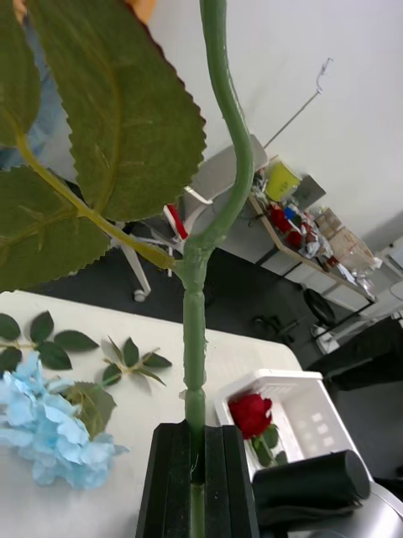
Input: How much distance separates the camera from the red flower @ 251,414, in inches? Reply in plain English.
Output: The depth of the red flower @ 251,414 is 22.5 in.
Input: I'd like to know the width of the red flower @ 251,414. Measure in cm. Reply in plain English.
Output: The true width of the red flower @ 251,414 is 6.7 cm.
